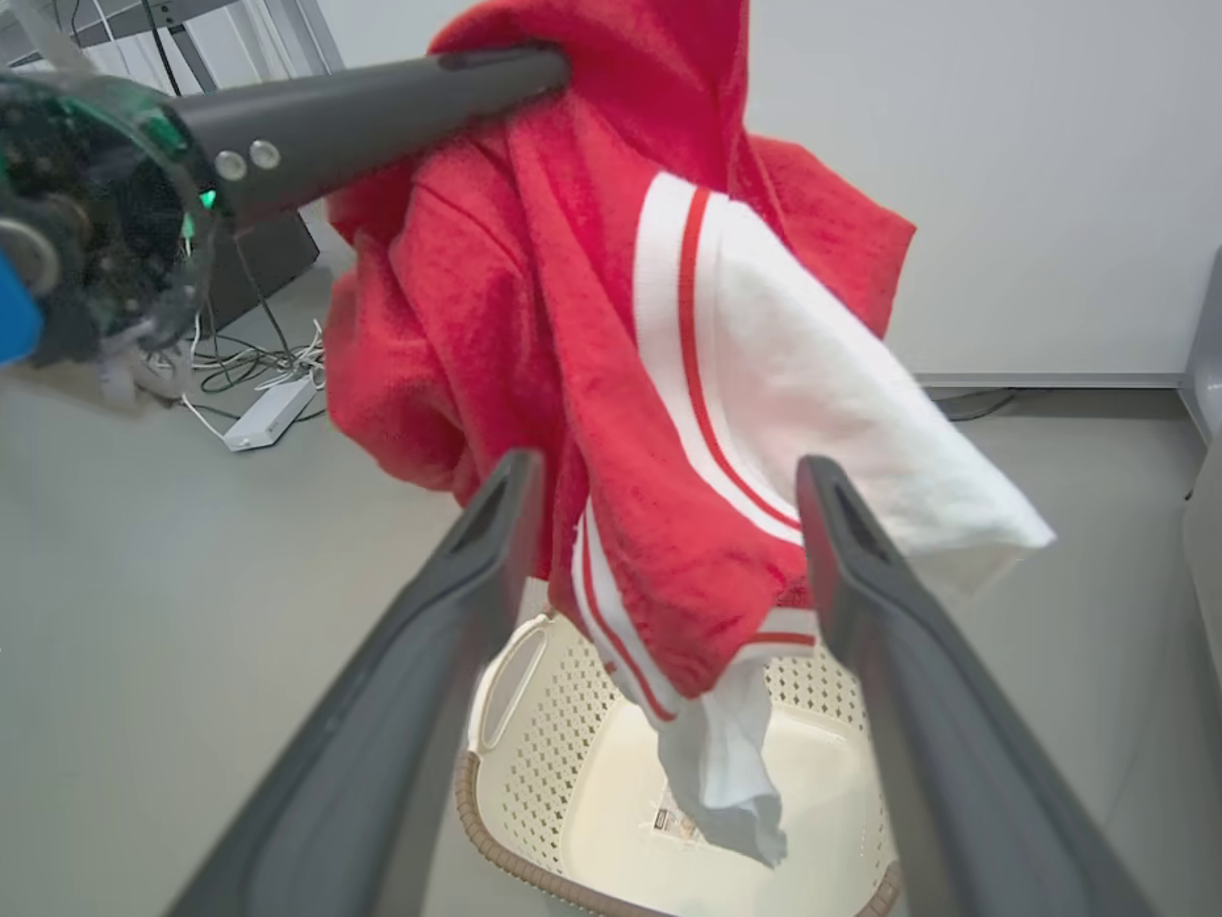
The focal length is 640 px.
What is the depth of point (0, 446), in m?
1.437
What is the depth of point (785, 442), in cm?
13.6
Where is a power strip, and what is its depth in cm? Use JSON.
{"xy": [272, 415], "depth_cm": 117.7}
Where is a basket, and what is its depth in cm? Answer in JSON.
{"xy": [576, 822], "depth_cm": 53.4}
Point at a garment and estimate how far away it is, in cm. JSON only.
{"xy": [617, 290], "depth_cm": 13.4}
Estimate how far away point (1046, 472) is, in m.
0.735
